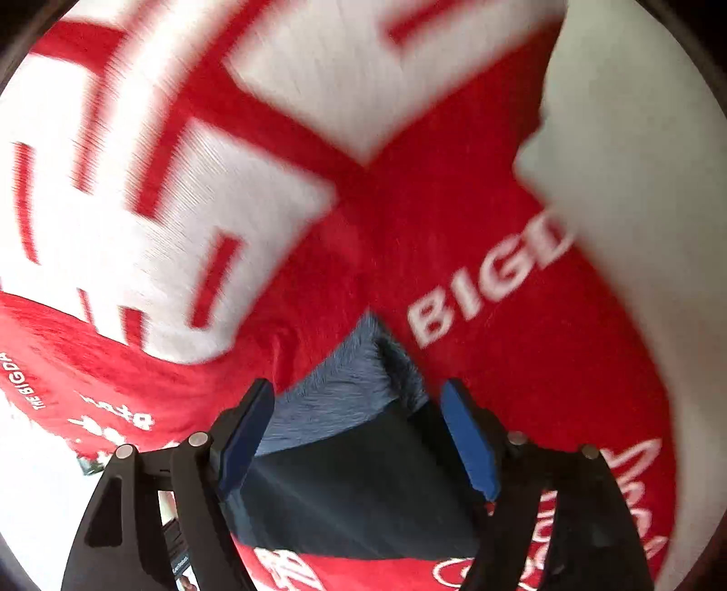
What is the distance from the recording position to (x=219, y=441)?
71mm

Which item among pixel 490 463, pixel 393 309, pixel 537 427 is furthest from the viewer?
pixel 393 309

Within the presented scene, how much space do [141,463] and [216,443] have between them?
1.23 inches

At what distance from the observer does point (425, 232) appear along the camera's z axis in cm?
16.6

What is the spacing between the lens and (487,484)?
0.064m

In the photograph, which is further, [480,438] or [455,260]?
[455,260]

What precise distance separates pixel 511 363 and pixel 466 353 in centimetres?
2.7

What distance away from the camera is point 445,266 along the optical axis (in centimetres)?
16.1

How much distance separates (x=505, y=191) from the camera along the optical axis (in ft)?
0.461

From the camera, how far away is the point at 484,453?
7.2cm

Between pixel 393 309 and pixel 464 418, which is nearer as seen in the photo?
pixel 464 418

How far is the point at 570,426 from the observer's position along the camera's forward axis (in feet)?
0.356

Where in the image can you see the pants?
(346, 437)

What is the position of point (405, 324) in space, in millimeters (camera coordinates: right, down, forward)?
(29, 9, 173)

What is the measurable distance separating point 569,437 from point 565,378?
0.033 metres

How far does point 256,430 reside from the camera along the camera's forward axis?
90 mm

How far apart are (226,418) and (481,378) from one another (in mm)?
130

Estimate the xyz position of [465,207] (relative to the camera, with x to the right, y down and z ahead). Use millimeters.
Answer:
(65, -61, 153)
